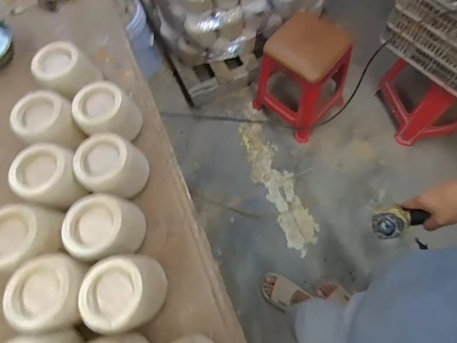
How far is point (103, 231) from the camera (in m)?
0.61
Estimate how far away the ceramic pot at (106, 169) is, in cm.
72.7
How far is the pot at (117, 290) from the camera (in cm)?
60.9
